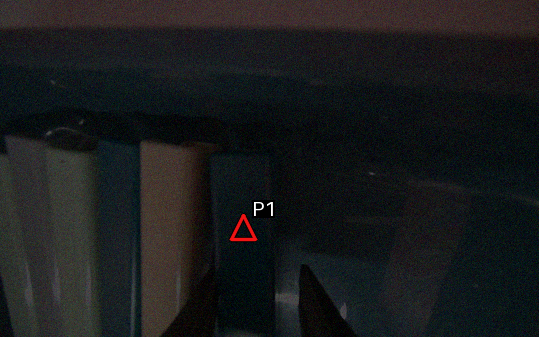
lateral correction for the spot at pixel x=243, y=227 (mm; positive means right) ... -9
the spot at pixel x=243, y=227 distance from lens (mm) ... 85
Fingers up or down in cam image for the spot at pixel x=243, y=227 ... up
